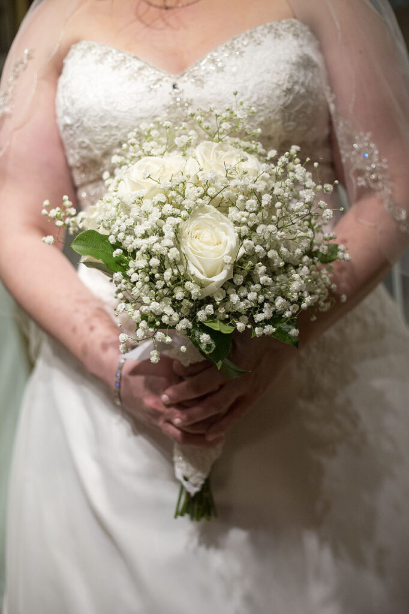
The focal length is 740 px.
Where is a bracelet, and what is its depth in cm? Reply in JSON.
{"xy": [119, 382], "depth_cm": 82.2}
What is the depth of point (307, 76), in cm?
83.6
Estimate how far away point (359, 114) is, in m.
0.83
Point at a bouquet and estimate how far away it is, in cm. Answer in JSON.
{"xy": [205, 249], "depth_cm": 63.7}
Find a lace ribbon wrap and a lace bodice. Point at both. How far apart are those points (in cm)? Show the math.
Lace ribbon wrap: at (183, 455), depth ≈ 80.1 cm
Lace bodice: at (205, 83), depth ≈ 83.3 cm
Difference in the image plane ≈ 41.1 cm
Depth difference = 83.3 − 80.1 = 3.2 cm
Total distance = √(difference in the image plane² + depth difference²) = √(41.1² + 3.2²) = 41.2 cm
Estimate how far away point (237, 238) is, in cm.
64.8
